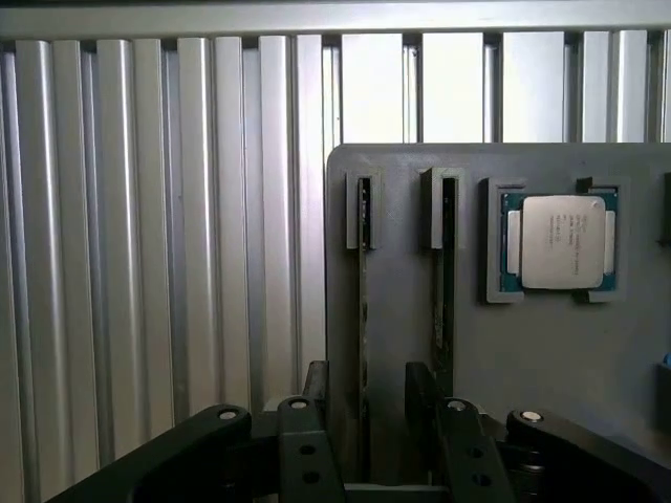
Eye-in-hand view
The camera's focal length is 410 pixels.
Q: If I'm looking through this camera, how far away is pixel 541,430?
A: 9 cm
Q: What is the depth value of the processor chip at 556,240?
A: 18 cm
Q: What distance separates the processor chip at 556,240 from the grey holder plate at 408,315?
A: 8 cm
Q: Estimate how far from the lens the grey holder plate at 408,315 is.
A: 20 cm
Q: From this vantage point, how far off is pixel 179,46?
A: 20 cm
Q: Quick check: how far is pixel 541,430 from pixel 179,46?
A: 22 cm
